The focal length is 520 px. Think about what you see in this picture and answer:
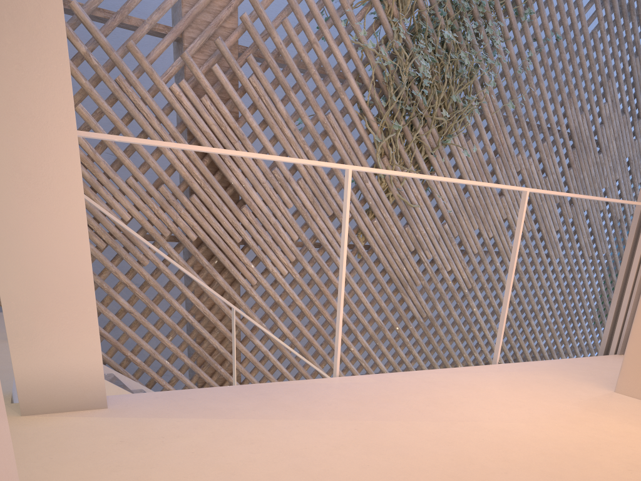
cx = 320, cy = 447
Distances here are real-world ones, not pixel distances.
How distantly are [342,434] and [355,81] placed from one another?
2345mm

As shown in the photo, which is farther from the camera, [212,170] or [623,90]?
[623,90]

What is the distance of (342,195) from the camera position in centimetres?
416

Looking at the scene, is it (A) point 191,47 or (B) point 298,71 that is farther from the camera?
(B) point 298,71

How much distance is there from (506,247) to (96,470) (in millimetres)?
3424

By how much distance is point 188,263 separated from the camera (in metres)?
2.41

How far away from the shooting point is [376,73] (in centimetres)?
255

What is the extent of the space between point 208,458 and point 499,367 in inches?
41.0

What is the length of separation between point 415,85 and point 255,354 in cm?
162

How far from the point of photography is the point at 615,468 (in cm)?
86

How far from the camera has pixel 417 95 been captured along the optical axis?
2.59 m

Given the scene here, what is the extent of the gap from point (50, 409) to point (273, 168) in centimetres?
196

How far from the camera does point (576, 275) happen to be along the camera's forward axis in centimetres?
400

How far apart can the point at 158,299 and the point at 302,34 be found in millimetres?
2609

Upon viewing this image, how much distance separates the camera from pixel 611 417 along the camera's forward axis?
1.13 m

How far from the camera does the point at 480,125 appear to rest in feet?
9.84

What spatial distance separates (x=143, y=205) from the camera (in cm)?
217

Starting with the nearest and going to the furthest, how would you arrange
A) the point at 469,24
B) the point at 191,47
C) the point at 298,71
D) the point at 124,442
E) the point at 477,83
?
the point at 124,442 → the point at 191,47 → the point at 298,71 → the point at 469,24 → the point at 477,83

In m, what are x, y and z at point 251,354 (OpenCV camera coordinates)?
(-0.37, -0.50, 2.75)

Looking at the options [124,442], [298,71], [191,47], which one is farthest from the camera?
[298,71]

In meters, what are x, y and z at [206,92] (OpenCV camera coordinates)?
(-0.48, -1.49, 2.17)

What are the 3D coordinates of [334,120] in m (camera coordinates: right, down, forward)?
(0.07, -1.59, 2.50)

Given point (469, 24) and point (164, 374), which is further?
point (164, 374)
